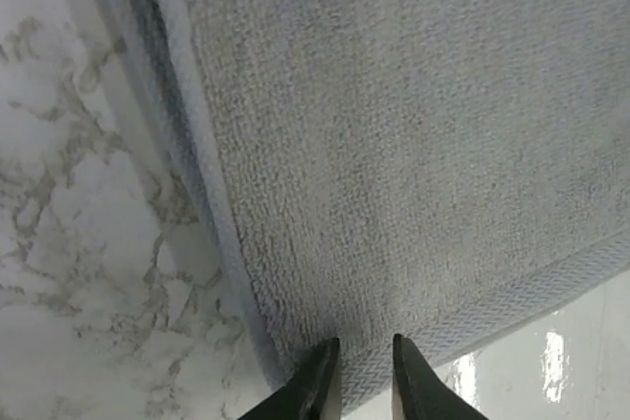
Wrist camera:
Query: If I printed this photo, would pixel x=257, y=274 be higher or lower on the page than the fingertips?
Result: higher
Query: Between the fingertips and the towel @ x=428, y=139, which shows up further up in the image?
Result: the towel @ x=428, y=139
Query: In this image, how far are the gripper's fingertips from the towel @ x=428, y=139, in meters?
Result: 0.058
